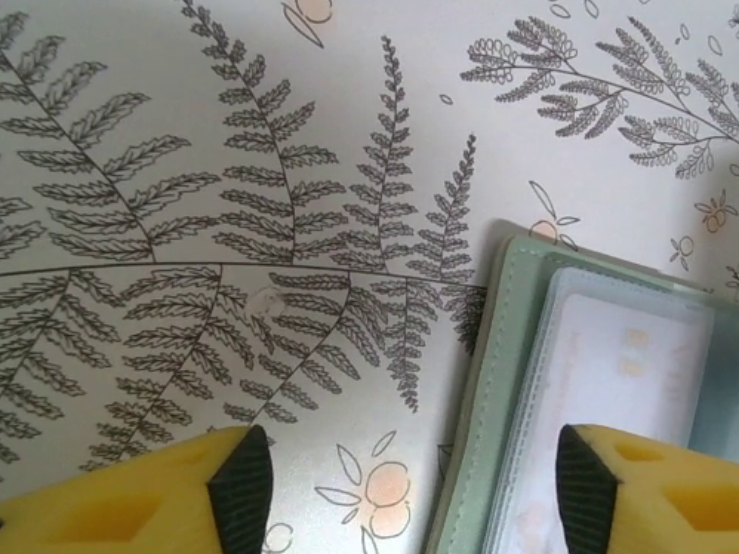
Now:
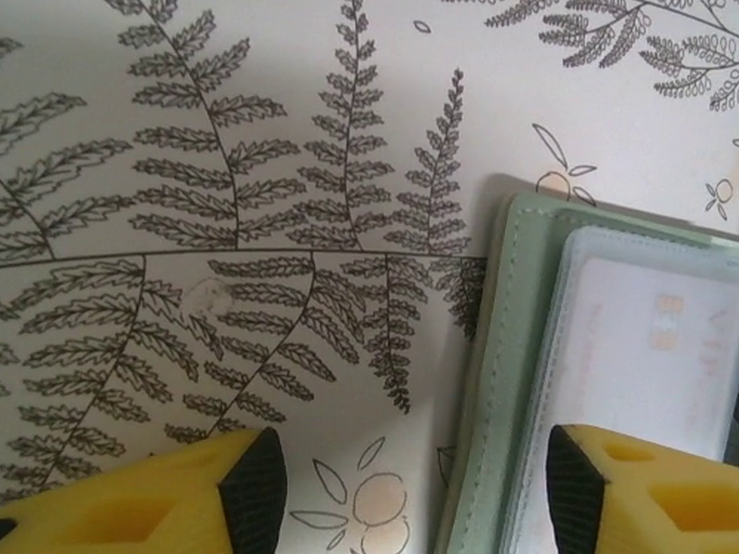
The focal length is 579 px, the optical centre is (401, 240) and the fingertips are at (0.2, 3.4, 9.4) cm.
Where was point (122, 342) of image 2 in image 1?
[198, 333]
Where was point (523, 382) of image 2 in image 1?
[512, 393]
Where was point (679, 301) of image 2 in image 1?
[644, 335]
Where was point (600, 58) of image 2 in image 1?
[586, 131]
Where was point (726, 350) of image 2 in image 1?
[685, 380]
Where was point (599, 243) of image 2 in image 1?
[579, 282]
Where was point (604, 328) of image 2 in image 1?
[582, 353]
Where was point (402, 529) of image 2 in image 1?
[404, 512]
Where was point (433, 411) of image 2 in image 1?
[436, 412]
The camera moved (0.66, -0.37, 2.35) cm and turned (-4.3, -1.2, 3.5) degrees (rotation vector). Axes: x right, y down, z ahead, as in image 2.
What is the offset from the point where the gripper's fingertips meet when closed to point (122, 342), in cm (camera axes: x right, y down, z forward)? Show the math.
In image 1: (198, 333)
Lens distortion: small
Without the rotation = (198, 333) rotated by (4.3, 1.2, -3.5) degrees = (218, 300)
Disparity in x = 218 − 122 = 96 px
Pixels from centre = 218 − 401 = -183 px
Depth = (focal length × move right − pixels from centre × move ahead) ÷ disparity = (579 × 0.66 − (-183) × 2.35) ÷ 96 = (382.14 − (-430.05)) ÷ 96 = 812.19 ÷ 96 = 8.5 cm
Right of the camera = (x − centre x) × depth ÷ focal length = (122 − 401) × 8.5 ÷ 579 = -4.1 cm
Down from the camera = (y − centre y) × depth ÷ focal length = (342 − 240) × 8.5 ÷ 579 = 1.5 cm
From the fingertips = (right, down, depth) − fingertips = (-4.1, 1.5, 8.5) − (0.2, 3.4, 9.4) = (-4.3, -1.9, -0.9) cm
Is that point where the fingertips would close? no
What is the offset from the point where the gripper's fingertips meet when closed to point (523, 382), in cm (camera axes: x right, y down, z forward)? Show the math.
In image 1: (512, 393)
Lens distortion: small
Without the rotation = (512, 393) rotated by (4.3, 1.2, -3.5) degrees = (530, 341)
Disparity in y = 341 − 382 = -41 px
Pixels from centre = 341 − 240 = 101 px
Depth = (focal length × move down − pixels from centre × move ahead) ÷ disparity = (579 × (-0.37) − 101 × 2.35) ÷ (-41) = (-214.23 − 237.35) ÷ (-41) = -451.58 ÷ (-41) = 11.0 cm
Right of the camera = (x − centre x) × depth ÷ focal length = (523 − 401) × 11.0 ÷ 579 = 2.3 cm
Down from the camera = (y − centre y) × depth ÷ focal length = (382 − 240) × 11.0 ÷ 579 = 2.7 cm
From the fingertips = (right, down, depth) − fingertips = (2.3, 2.7, 11.0) − (0.2, 3.4, 9.4) = (2.1, -0.7, 1.6) cm
Is that point where the fingertips would close? no
